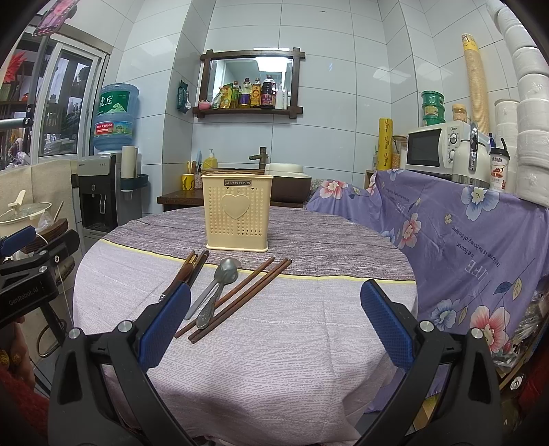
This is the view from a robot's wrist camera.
Input: Can you tell how far the point at (272, 148) is from the camera? Answer in a sentence.
Output: Relative to the camera, the point at (272, 148) sits at a depth of 142.6 centimeters.
Input: Between the point at (395, 164) and the microwave at pixel (432, 148), which is at greater depth? Answer in a sentence.
Output: Of the pair the point at (395, 164) and the microwave at pixel (432, 148), the one farther out is the point at (395, 164).
Input: Identify whichever of the point at (274, 386) and the cream perforated utensil holder at pixel (237, 214) lies farther from the camera. Answer in a sentence.
Output: Comparing the point at (274, 386) with the cream perforated utensil holder at pixel (237, 214), the object at greater depth is the cream perforated utensil holder at pixel (237, 214).
Input: Find the depth of the pale striped cloth at pixel (275, 343). Answer in a sentence.
Output: From the lens, the pale striped cloth at pixel (275, 343) is about 20.2 centimeters away.
Input: What is the depth value of the point at (117, 147)? Answer in a sentence.
Output: From where the picture was taken, the point at (117, 147) is about 87.9 centimeters away.
Input: What's the 3D distance the microwave at pixel (432, 148) to the cream perforated utensil holder at pixel (237, 214)? Answer in a sentence.
Output: The straight-line distance between the microwave at pixel (432, 148) and the cream perforated utensil holder at pixel (237, 214) is 96.7 centimeters.
